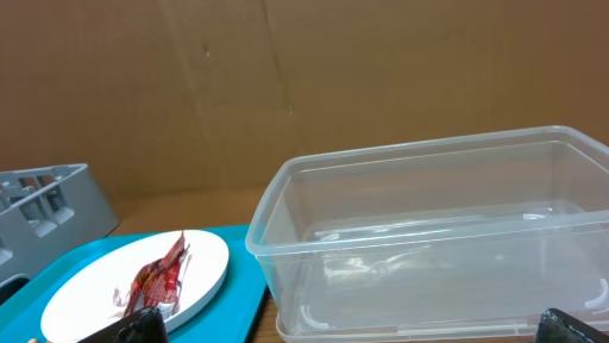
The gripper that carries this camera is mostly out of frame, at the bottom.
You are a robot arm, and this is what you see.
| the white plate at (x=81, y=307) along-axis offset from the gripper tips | 233 millimeters. |
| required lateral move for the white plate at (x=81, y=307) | Left. |
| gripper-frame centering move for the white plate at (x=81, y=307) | 278 millimeters to the left and 206 millimeters down. |
